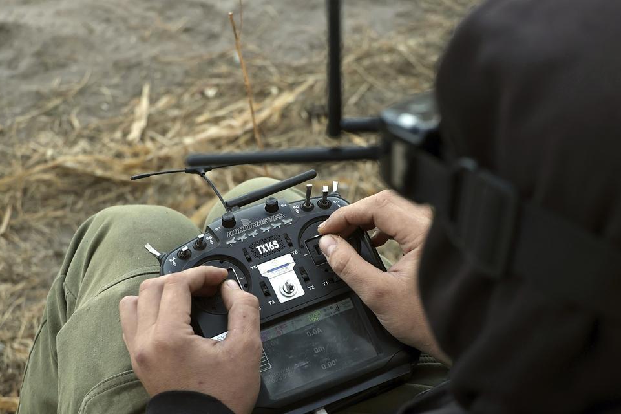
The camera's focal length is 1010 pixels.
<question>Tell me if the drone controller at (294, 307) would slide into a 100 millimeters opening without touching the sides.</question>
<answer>no</answer>
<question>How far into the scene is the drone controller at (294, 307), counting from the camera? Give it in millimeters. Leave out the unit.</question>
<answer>808</answer>
